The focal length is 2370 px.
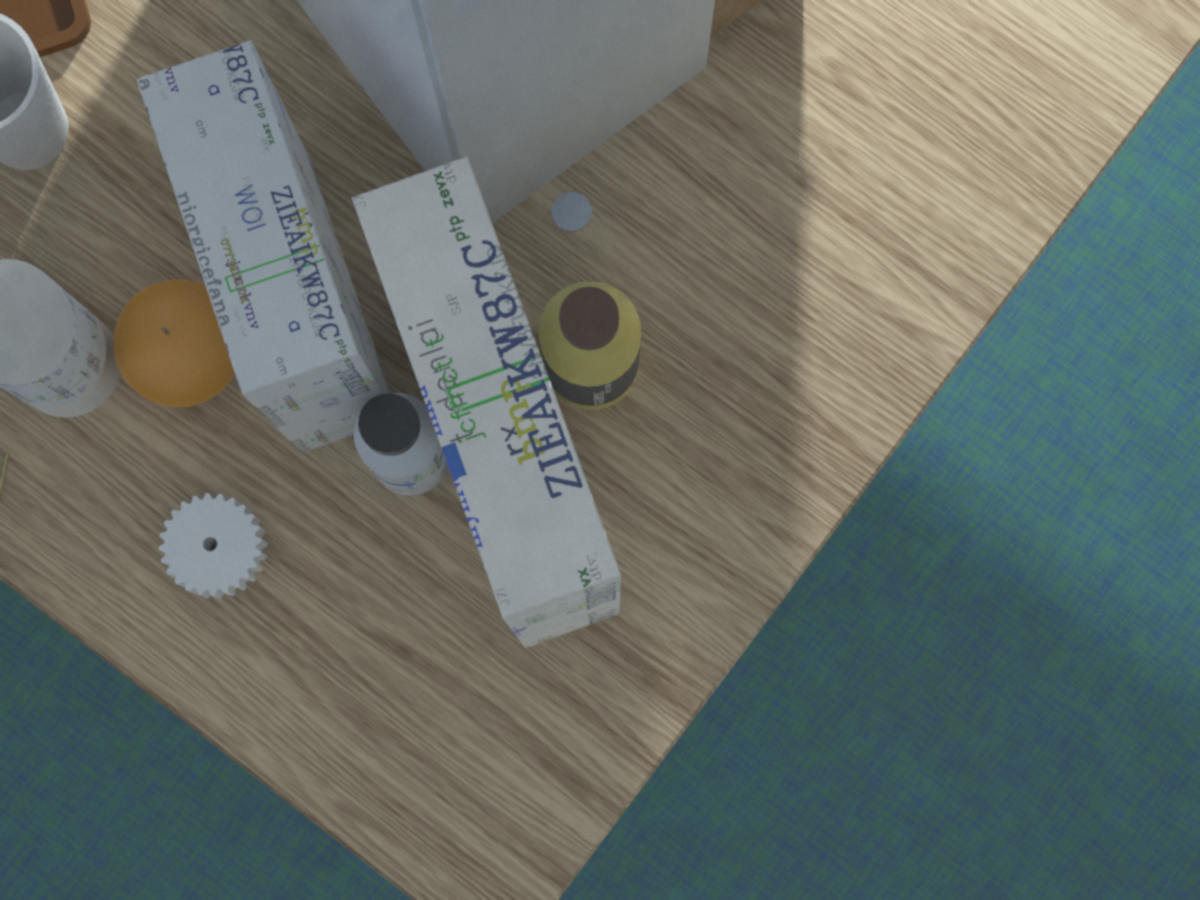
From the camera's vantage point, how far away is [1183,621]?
193.4 centimetres

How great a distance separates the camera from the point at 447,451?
1.034 meters

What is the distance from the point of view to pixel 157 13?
1.343 metres

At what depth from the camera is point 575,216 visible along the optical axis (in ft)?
4.346

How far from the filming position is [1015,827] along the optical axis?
1.913m

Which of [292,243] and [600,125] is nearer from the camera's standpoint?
[292,243]

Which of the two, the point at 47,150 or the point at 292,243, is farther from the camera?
the point at 47,150

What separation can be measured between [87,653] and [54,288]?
80.8 centimetres

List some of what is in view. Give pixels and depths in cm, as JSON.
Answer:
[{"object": "box", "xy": [491, 402], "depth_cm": 103.7}]

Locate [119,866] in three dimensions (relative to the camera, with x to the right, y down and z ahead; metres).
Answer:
(-0.388, 0.336, 1.912)

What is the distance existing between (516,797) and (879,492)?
735mm

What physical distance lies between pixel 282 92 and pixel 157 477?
228 millimetres

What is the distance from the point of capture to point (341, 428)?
4.193ft

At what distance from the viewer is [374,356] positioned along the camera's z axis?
127.4 cm

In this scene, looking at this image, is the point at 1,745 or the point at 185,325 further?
the point at 1,745

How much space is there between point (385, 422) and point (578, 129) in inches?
8.08

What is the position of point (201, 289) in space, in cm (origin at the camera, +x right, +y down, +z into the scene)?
(-21.4, -8.6, 127.4)

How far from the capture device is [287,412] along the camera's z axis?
1.181 m
